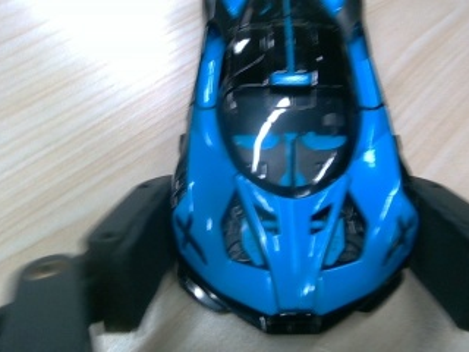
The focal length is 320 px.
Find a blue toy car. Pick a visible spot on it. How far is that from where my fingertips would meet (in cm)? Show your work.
Where the fingertips would meet: at (282, 197), depth ≈ 11.4 cm
Blue toy car: at (295, 214), depth ≈ 7.5 cm
Forward = object depth − fingertip depth = 7.5 − 11.4 = -3.9 cm
Right of the fingertips ≈ 0.0 cm
Down from the fingertips ≈ 0.2 cm
Straight-line distance = √(forward² + right² + down²) = √((-3.9)² + 0.0² + 0.2²) = 3.9 cm
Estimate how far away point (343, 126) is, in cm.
8.4
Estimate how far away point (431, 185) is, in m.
0.085
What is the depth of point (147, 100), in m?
0.134
